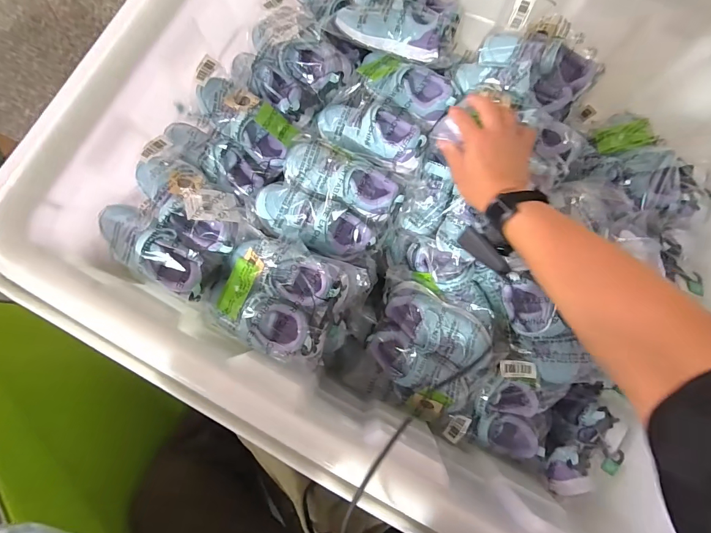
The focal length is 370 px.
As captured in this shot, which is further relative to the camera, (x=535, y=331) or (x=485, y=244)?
(x=535, y=331)

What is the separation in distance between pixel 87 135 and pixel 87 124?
0.014 metres

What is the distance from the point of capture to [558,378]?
56.1 centimetres

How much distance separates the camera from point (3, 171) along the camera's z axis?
1.419ft

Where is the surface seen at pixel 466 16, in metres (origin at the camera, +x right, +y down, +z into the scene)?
(0.195, -0.439, 0.633)

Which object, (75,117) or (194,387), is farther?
(75,117)

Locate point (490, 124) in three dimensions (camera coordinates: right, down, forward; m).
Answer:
(0.164, -0.174, 0.445)

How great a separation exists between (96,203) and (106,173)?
46 mm

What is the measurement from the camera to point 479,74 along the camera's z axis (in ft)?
1.834

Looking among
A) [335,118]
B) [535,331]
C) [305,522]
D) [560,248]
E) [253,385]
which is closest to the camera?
[560,248]

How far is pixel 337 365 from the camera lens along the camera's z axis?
0.623 meters

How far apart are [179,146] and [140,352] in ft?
1.038

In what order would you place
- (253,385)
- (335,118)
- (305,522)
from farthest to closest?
(335,118) > (305,522) > (253,385)

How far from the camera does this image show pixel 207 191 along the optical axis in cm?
52.8

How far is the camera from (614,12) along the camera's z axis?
51.6cm

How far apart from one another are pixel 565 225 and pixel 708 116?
0.469 metres

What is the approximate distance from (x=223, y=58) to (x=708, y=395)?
72.0 cm

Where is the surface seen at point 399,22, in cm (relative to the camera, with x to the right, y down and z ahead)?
(6.7, -37.6, 55.6)

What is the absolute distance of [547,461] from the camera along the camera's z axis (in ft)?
1.941

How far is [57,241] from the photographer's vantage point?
49.2 cm

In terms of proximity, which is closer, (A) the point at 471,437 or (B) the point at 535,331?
(B) the point at 535,331

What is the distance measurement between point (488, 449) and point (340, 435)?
1.009 feet

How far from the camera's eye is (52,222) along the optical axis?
0.477m
